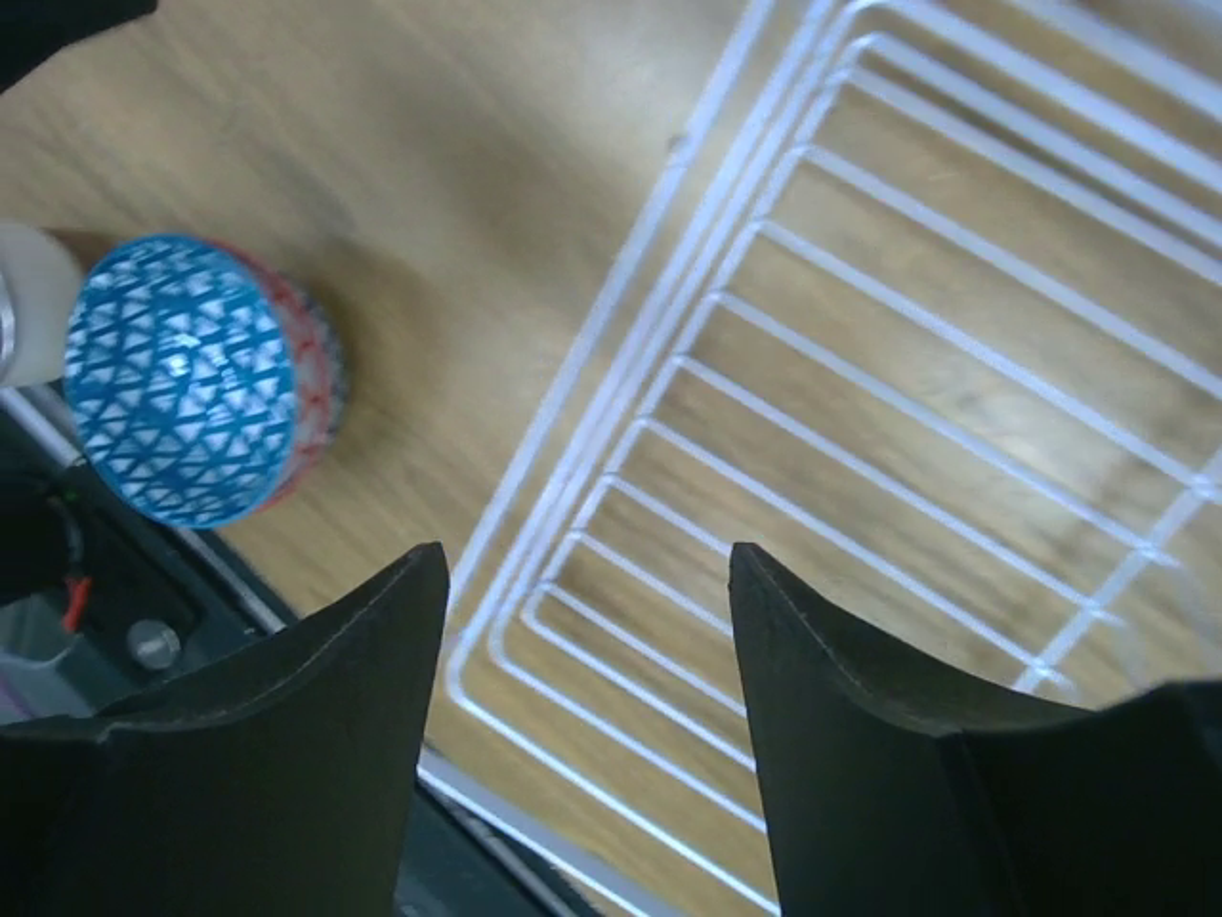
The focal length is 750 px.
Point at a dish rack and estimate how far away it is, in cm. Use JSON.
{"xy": [936, 400], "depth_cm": 30.9}
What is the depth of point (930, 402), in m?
0.309
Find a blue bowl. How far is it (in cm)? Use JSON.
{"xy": [180, 381], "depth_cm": 34.6}
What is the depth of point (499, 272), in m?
0.336
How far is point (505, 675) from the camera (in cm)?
38.4
